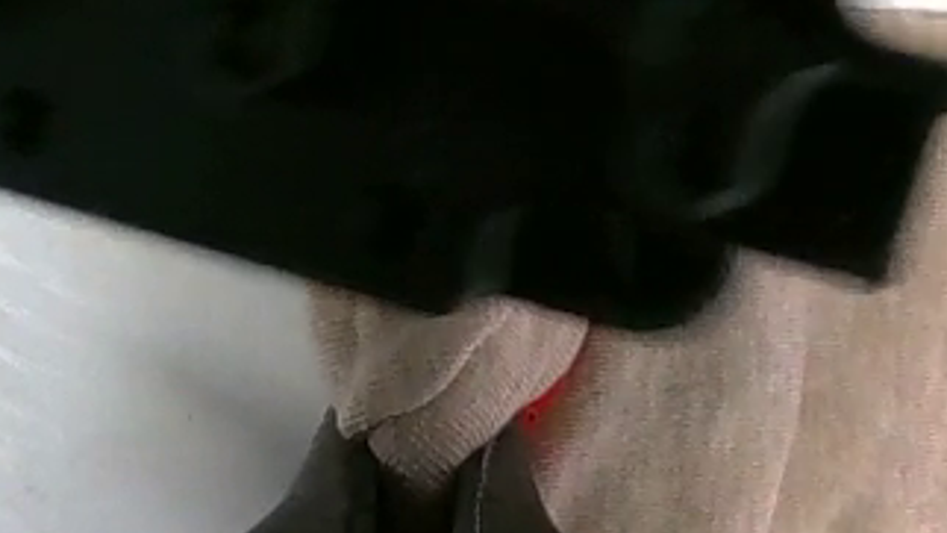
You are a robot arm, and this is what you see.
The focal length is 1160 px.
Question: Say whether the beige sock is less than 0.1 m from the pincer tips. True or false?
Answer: true

